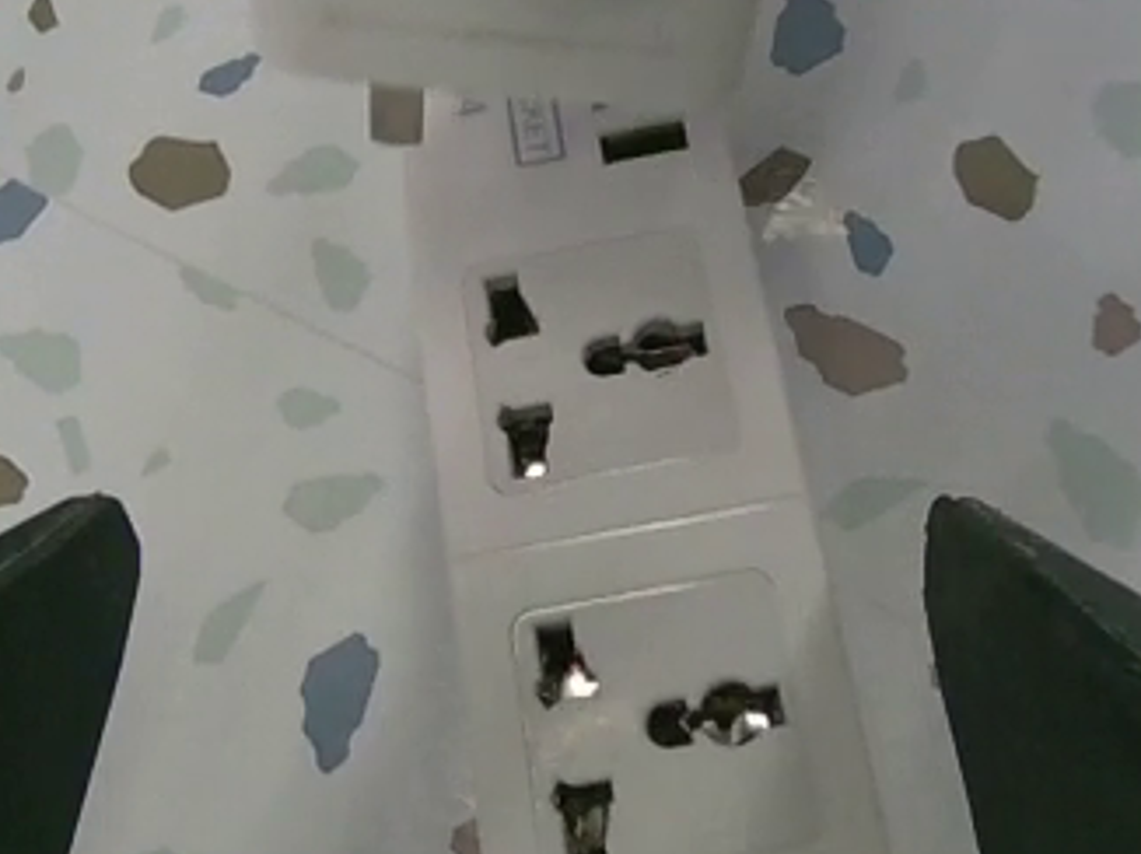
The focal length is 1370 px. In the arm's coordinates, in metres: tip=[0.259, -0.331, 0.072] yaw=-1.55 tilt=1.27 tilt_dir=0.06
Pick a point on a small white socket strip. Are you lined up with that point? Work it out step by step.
Small white socket strip: at (673, 778)
Where the gripper would land if lowered vertically: (568, 588)
Gap right in the image ≈ 0.013 m
Gap up in the image ≈ -0.023 m
Image right, in the arm's axes = (cos(yaw), sin(yaw)) = (cos(-1.55), sin(-1.55)) = (0.021, -1.000)
Image up, in the arm's axes = (-sin(yaw), cos(yaw)) = (1.000, 0.021)
Move = gap right × image right + gap up × image up = 0.013 × (0.021, -1.000) + (-0.023) × (1.000, 0.021) = (-0.023, -0.013) m
Target = tip + move = (0.259, -0.331) + (-0.023, -0.013) = (0.236, -0.344) m
Distance to move = √((-0.023)² + (-0.013)²) = 0.026 m
Lined up (within 0.02 m)? 0.026 ≥ 0.02, so no
